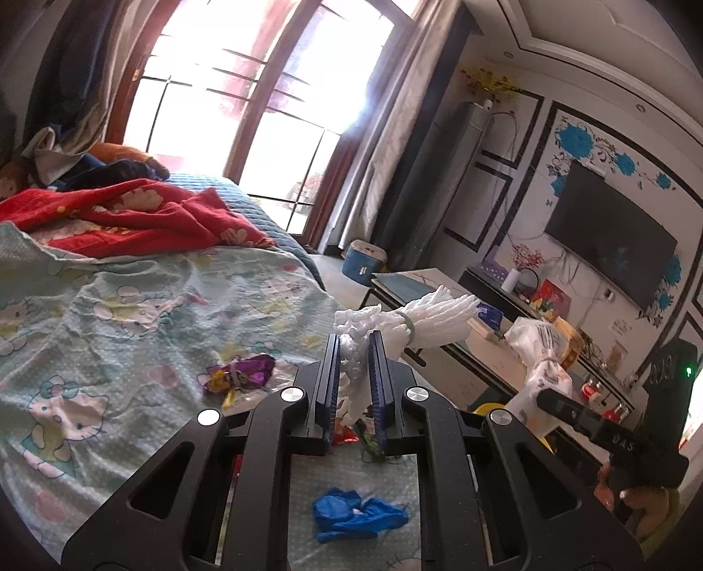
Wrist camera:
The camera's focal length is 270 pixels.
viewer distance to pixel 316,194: 208.1 cm
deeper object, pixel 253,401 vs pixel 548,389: pixel 253,401
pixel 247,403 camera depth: 20.6 cm
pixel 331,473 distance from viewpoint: 21.1 cm
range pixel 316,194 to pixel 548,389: 211.2 cm
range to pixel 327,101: 164.4 cm
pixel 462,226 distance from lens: 246.9 cm
